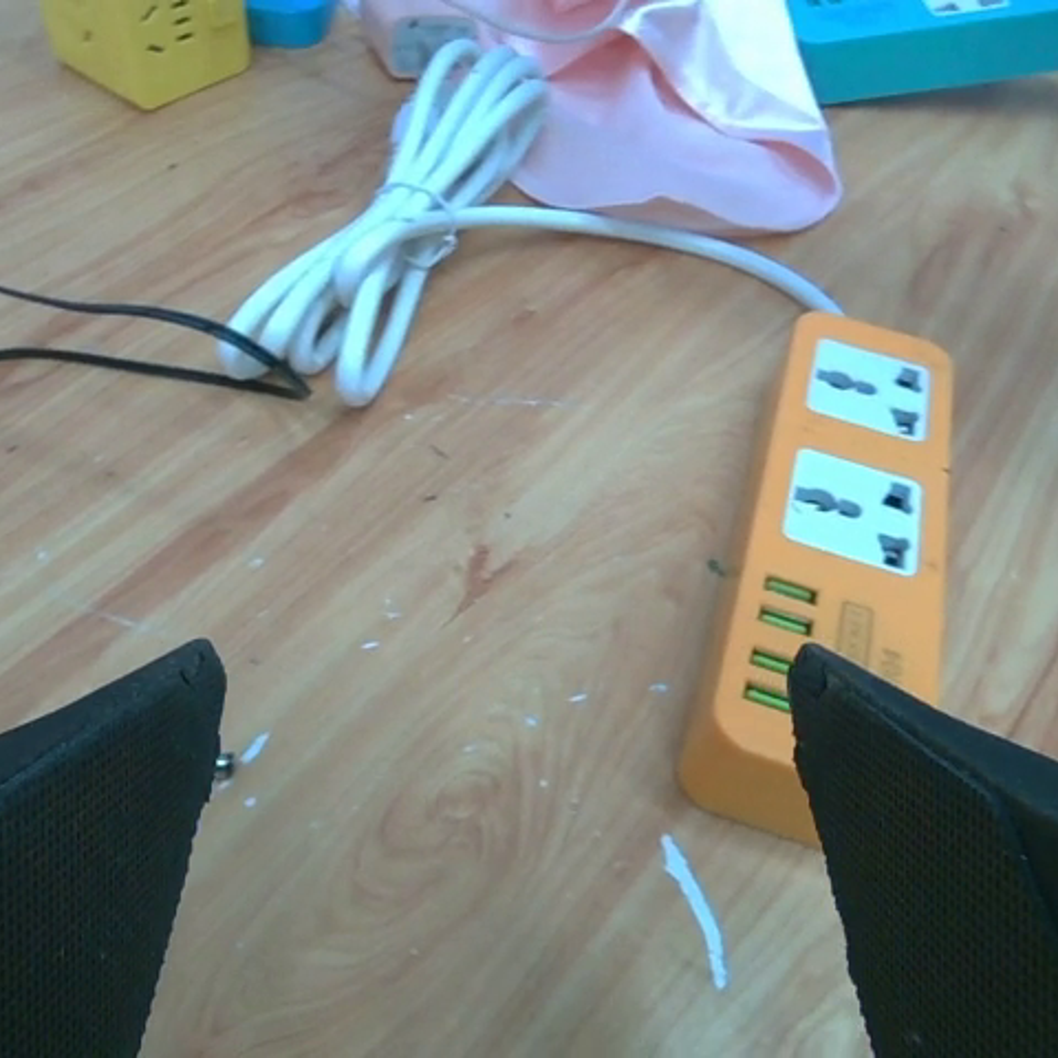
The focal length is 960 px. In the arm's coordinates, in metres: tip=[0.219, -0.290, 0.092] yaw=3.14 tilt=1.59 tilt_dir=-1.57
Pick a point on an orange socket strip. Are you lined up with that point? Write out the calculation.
Orange socket strip: at (836, 583)
Going straight down, the gripper lands at: (478, 863)
Error right in the picture ~ 0.083 m
Error up in the picture ~ 0.059 m
Picture right, in the arm's axes = (cos(yaw), sin(yaw)) = (cos(3.14), sin(3.14)) = (-1.000, 0.002)
Picture up, in the arm's axes = (-sin(yaw), cos(yaw)) = (-0.002, -1.000)
Move = error right * picture right + error up * picture up = 0.083 * (-1.000, 0.002) + 0.059 * (-0.002, -1.000) = (-0.083, -0.059) m
Goal = tip + move = (0.219, -0.290) + (-0.083, -0.059) = (0.136, -0.349) m
Length of the move = sqrt((-0.083)**2 + (-0.059)**2) = 0.102 m
Lined up (within 0.02 m)? 0.102 >= 0.02, so no
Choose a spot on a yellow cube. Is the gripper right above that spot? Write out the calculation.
Yellow cube: at (155, 49)
Going straight down, the gripper lands at: (478, 863)
Error right in the picture ~ -0.143 m
Error up in the picture ~ 0.309 m
Picture right, in the arm's axes = (cos(yaw), sin(yaw)) = (cos(3.14), sin(3.14)) = (-1.000, 0.002)
Picture up, in the arm's axes = (-sin(yaw), cos(yaw)) = (-0.002, -1.000)
Move = error right * picture right + error up * picture up = -0.143 * (-1.000, 0.002) + 0.309 * (-0.002, -1.000) = (0.142, -0.309) m
Goal = tip + move = (0.219, -0.290) + (0.142, -0.309) = (0.361, -0.599) m
Length of the move = sqrt(0.142**2 + (-0.309)**2) = 0.340 m
Lined up (within 0.02 m)? 0.340 >= 0.02, so no
